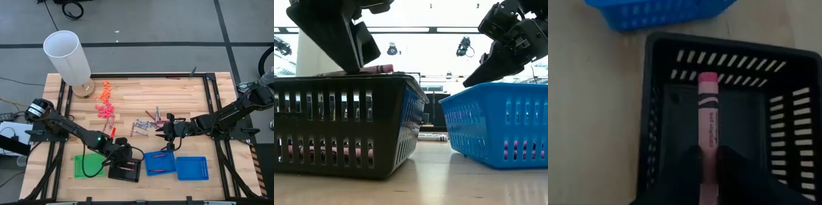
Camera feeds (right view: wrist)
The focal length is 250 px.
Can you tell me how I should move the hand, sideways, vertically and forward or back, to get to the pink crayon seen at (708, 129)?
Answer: 1 mm to the left, 13 mm up and 2 mm forward
